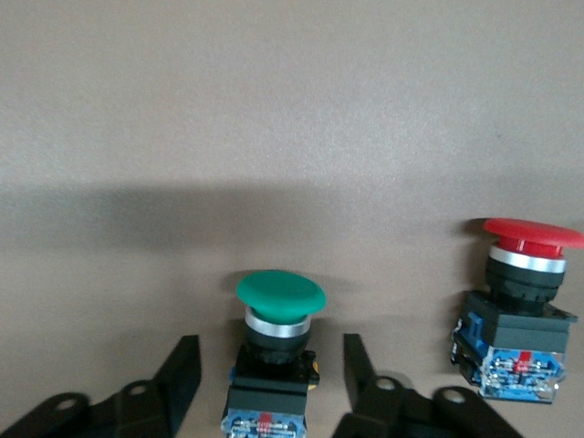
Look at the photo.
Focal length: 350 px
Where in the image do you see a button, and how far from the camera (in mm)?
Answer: (278, 347), 143 millimeters
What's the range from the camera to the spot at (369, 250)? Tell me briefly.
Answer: Roughly 168 millimeters from the viewpoint.
